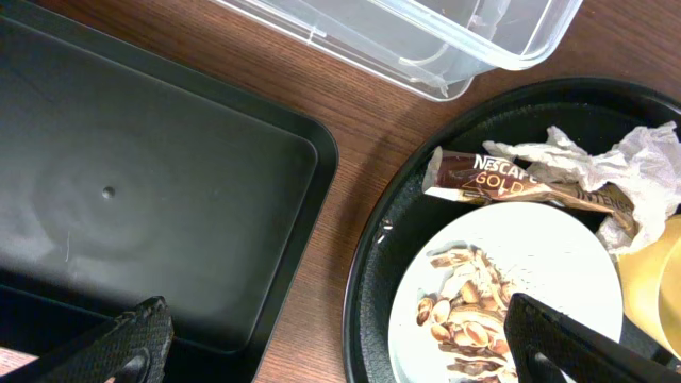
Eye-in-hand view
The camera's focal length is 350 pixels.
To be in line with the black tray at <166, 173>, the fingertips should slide 120 mm to the left.
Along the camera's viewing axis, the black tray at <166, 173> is 237 mm out.
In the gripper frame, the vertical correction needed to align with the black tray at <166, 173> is 21 mm down.
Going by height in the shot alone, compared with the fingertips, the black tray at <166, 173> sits higher.
